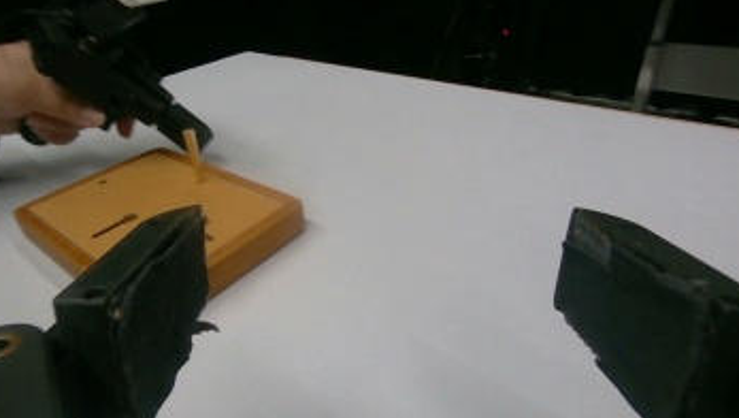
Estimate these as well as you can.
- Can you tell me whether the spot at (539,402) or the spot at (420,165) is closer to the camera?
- the spot at (539,402)
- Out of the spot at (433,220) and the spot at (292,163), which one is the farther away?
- the spot at (292,163)
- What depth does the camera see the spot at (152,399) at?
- about 71 millimetres
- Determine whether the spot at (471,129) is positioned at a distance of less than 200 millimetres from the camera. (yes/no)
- no
